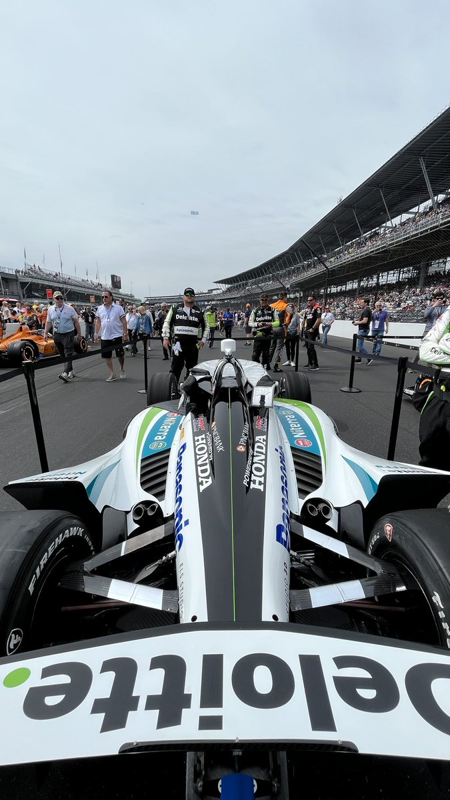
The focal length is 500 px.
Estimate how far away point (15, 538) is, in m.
2.399
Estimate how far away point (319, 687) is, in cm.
185.2
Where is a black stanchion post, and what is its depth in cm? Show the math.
Pixel: (35, 413)
Endpoints: (27, 361), (46, 471)
Span in pixels = √((46 − 27)² + (471 − 361)²) = 112 px
Physical span ≈ 95.2 cm
Distance = focal length × physical span ÷ span in pixels = 500 × 95.2 ÷ 112 = 425.0 cm
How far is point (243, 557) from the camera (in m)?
2.369
